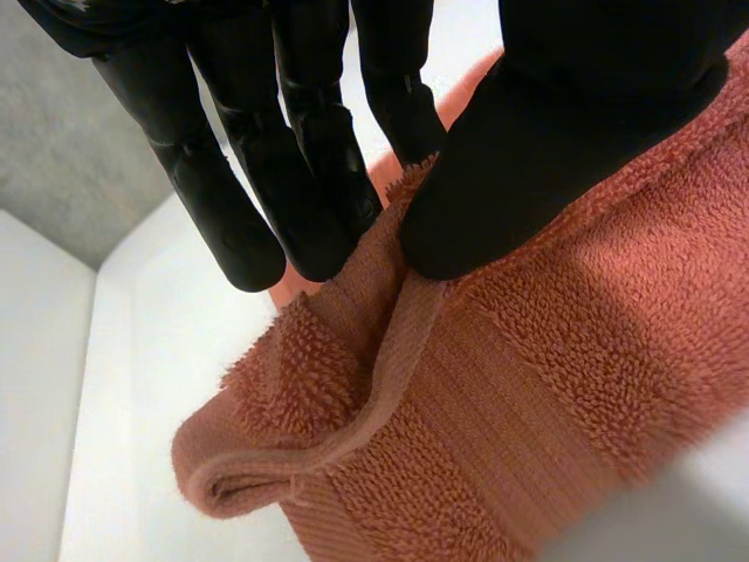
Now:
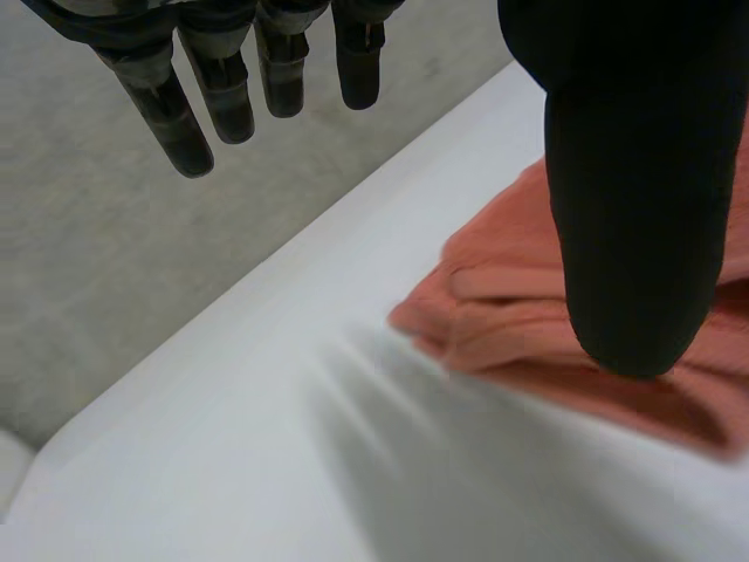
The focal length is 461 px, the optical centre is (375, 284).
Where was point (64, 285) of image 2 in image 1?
[99, 92]
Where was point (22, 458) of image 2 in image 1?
[87, 273]
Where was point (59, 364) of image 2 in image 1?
[104, 182]
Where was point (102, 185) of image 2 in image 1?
out of view
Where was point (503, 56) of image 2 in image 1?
out of view
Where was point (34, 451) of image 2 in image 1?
[94, 268]
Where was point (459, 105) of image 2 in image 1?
out of view
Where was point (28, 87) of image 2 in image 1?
out of view
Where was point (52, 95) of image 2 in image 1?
out of view
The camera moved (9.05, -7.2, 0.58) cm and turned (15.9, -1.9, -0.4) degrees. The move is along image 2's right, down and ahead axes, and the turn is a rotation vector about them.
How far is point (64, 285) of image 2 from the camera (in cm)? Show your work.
Same point in image 1: (99, 92)
Lens distortion: small
Without the rotation = (99, 92) rotated by (-15.9, 1.9, 0.4) degrees = (139, 230)
Parallax in x = 139 - 64 = 75 px
Pixels from centre = 139 - 375 = -236 px
Depth = (focal length × move right - pixels from centre × move ahead) / parallax = (461 × 9.05 - (-236) × 0.58) / 75 = (4172.05 - (-136.88)) / 75 = 4308.93 / 75 = 57.5 cm
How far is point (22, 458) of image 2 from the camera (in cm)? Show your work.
Same point in image 1: (87, 273)
Lens distortion: small
Without the rotation = (87, 273) rotated by (-15.9, 1.9, 0.4) degrees = (99, 400)
Parallax in x = 99 - 22 = 77 px
Pixels from centre = 99 - 375 = -276 px
Depth = (focal length × move right - pixels from centre × move ahead) / parallax = (461 × 9.05 - (-276) × 0.58) / 77 = (4172.05 - (-160.08)) / 77 = 4332.13 / 77 = 56.3 cm
